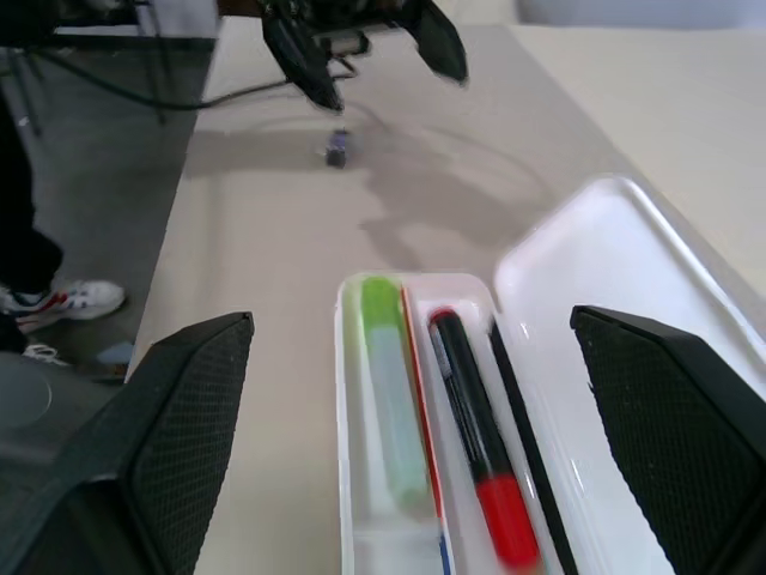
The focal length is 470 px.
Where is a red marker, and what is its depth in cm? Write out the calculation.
Position in the image: (478, 442)
Edges: (464, 445), (498, 433)
Apparent size = √((498 − 464)² + (445 − 433)²) = 36 px
True size ≈ 1.6 cm
Depth = focal length × true size ÷ apparent size = 470 × 1.6 ÷ 36 = 20.9 cm
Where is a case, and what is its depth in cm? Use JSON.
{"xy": [360, 528], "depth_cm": 20.4}
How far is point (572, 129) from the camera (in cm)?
46.5
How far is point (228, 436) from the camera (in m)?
0.085
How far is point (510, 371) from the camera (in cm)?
24.8
